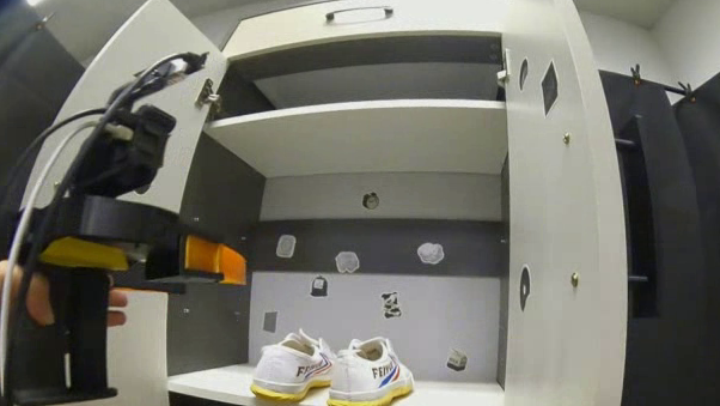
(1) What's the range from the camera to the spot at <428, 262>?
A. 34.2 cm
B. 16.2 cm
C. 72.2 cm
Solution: C
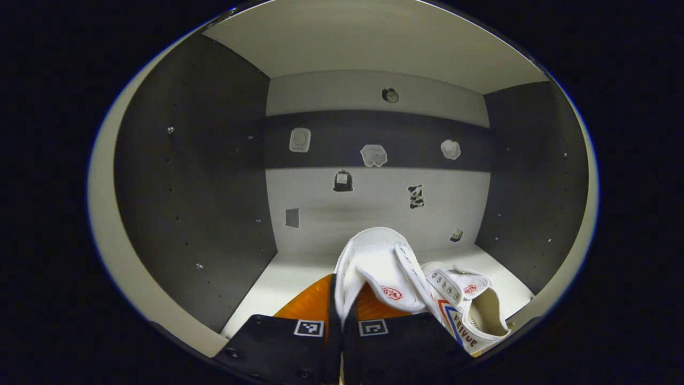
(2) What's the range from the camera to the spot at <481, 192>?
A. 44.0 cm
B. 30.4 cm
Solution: B
